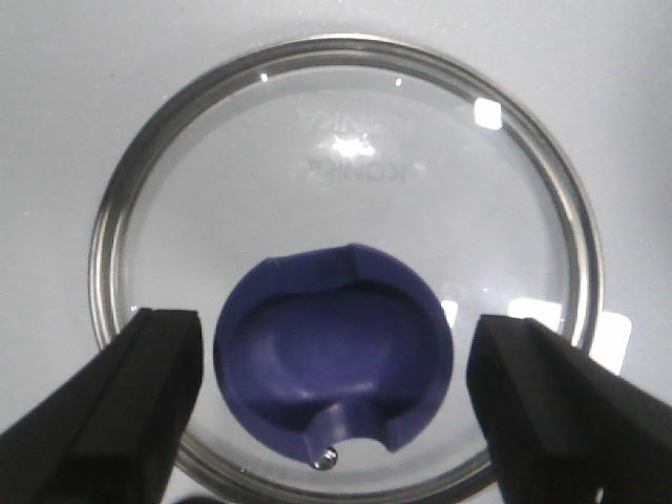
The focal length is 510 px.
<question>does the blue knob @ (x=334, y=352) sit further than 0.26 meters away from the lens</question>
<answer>No</answer>
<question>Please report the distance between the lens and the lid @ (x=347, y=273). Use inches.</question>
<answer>5.3 inches</answer>
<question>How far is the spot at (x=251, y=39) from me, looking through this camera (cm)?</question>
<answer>17.5 centimeters</answer>
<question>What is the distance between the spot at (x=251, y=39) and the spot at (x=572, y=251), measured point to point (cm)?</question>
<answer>13.3 centimeters</answer>
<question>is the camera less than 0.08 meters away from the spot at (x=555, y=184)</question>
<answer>No</answer>
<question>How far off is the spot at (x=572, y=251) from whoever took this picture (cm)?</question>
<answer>18.2 centimeters</answer>
